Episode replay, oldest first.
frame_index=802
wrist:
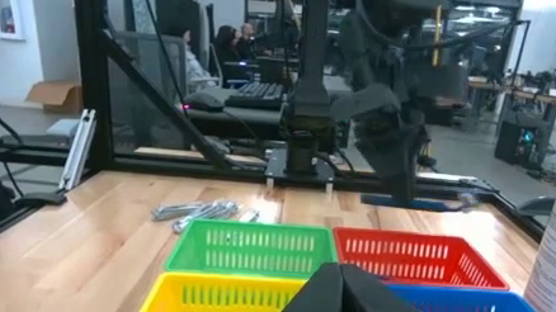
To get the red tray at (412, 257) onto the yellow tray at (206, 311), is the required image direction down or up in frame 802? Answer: down
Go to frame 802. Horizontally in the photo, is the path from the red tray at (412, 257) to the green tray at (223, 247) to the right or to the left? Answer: left
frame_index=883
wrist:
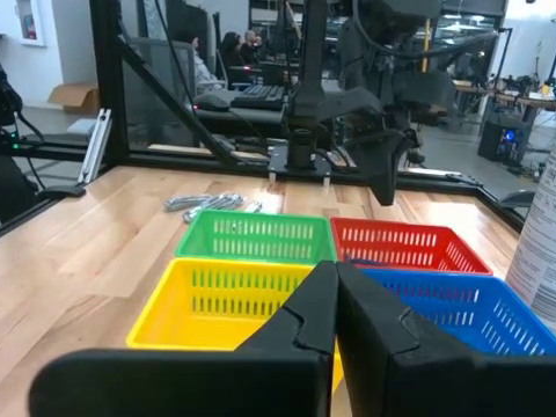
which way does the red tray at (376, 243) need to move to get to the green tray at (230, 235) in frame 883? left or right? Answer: left
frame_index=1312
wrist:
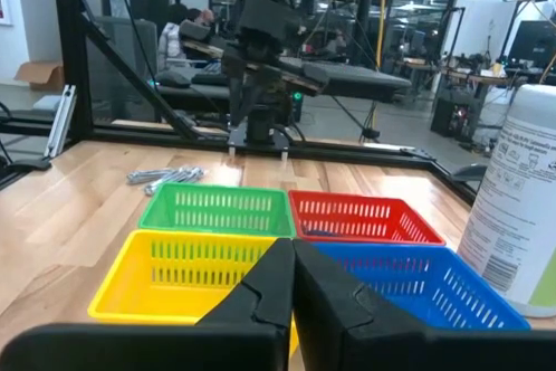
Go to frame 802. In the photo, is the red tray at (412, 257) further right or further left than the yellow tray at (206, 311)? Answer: right
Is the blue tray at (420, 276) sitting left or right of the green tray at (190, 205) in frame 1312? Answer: right
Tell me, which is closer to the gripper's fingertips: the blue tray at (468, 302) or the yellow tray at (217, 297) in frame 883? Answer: yellow tray
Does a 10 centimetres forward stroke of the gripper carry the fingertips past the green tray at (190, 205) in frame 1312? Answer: nope
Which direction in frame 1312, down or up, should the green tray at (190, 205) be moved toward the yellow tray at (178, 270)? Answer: down
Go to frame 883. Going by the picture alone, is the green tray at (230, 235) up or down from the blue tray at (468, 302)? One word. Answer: up
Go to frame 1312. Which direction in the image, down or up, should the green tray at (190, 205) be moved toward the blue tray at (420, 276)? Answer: down
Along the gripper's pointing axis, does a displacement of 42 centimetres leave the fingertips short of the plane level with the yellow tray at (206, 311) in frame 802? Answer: nope
